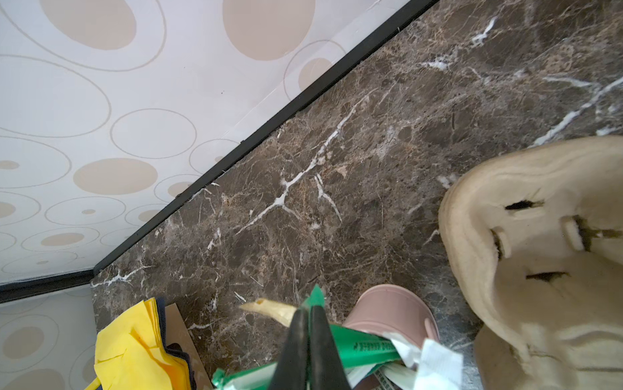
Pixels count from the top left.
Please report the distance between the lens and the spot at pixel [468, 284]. 139 mm
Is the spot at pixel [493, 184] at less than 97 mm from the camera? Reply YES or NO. NO
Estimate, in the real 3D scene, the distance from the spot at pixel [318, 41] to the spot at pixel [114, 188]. 399 mm
